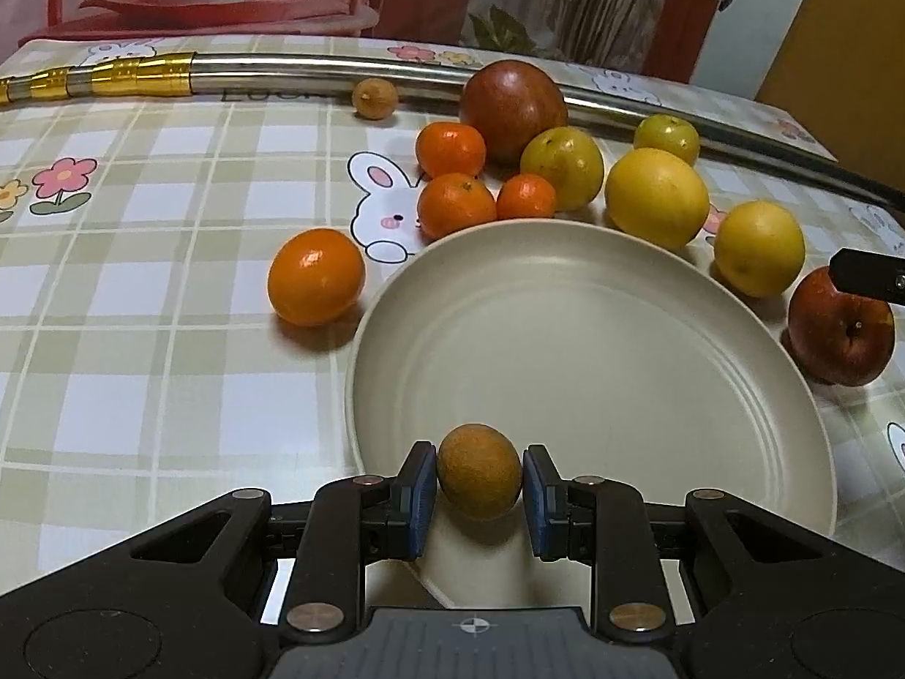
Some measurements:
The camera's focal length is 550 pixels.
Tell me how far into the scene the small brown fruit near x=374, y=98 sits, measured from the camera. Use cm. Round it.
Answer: approximately 31 centimeters
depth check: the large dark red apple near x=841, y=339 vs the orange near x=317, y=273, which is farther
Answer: the large dark red apple
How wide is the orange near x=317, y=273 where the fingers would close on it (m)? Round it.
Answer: approximately 0.04 meters
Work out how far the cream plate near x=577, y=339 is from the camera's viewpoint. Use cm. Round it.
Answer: approximately 23 centimeters
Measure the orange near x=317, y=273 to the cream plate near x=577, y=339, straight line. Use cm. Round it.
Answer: approximately 11 centimeters
